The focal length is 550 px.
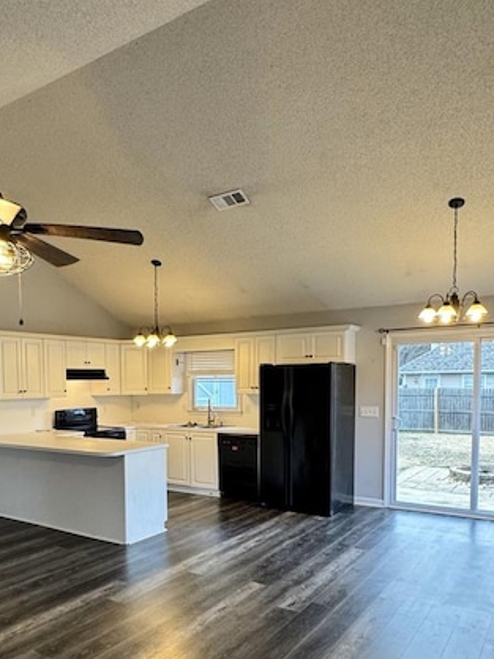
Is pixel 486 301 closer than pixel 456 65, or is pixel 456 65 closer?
pixel 456 65

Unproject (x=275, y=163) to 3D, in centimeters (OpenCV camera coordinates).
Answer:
(19, -131, 489)

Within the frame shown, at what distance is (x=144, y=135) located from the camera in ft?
15.8

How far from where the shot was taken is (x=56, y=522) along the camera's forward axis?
542 cm

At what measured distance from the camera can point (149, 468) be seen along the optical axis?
17.3 feet

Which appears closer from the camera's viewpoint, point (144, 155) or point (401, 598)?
point (401, 598)

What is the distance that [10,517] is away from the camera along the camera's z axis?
5.82 metres

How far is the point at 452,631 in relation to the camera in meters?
3.34

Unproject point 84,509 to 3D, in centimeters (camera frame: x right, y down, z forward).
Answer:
(-167, 185, 521)

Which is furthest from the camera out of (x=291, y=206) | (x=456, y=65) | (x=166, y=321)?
(x=166, y=321)

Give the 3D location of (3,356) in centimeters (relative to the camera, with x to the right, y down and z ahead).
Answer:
(-294, 35, 631)

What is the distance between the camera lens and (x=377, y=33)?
369 centimetres

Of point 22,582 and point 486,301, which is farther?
point 486,301

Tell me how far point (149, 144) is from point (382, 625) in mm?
4128

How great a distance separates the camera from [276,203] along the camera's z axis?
5419 millimetres

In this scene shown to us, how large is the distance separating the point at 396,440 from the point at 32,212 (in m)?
5.10

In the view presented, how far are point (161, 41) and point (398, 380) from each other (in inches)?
184

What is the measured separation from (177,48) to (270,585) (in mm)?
3840

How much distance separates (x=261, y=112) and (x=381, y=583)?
3652 millimetres

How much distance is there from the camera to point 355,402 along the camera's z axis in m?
7.22

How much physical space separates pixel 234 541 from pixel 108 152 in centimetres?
380

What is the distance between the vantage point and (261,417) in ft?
22.7

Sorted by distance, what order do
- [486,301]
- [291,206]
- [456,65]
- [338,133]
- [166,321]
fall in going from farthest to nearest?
[166,321] > [486,301] > [291,206] > [338,133] > [456,65]
